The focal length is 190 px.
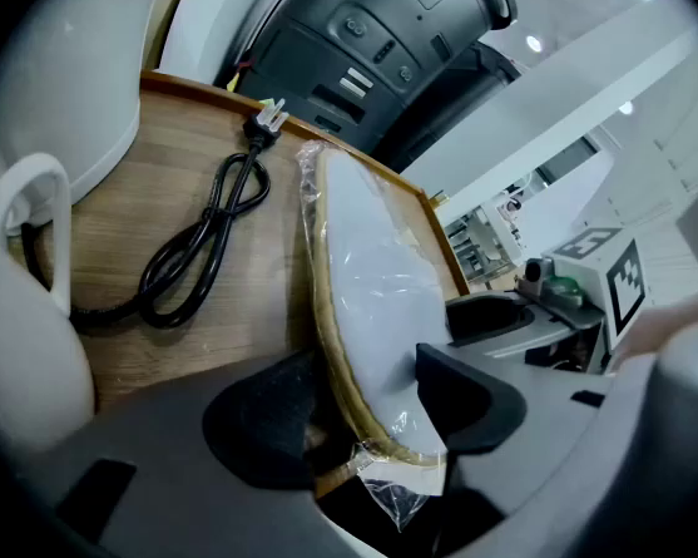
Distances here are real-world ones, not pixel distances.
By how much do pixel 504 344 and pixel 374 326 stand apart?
77 millimetres

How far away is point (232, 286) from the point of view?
0.100 m

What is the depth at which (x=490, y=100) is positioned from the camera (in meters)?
0.380

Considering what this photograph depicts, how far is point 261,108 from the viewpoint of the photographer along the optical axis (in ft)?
0.429

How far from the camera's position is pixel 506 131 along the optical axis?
370 millimetres

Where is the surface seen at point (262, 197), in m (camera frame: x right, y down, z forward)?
(-0.064, -0.058, 0.124)

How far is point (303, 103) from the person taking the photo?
1.430 feet

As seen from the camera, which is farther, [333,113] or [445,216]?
[445,216]

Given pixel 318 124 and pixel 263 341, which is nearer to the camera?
pixel 263 341

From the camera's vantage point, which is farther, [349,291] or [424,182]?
[424,182]

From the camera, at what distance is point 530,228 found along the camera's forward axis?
11.030 feet

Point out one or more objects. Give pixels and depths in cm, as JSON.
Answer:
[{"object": "slippers", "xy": [370, 284], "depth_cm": 11.0}]

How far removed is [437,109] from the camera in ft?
2.106

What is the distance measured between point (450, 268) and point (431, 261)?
55 mm

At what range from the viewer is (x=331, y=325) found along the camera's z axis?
3.70 inches

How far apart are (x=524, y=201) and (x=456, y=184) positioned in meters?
5.282

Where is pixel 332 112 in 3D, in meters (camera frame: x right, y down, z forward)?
(-0.066, -0.548, 0.488)

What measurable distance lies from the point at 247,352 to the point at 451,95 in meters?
1.160
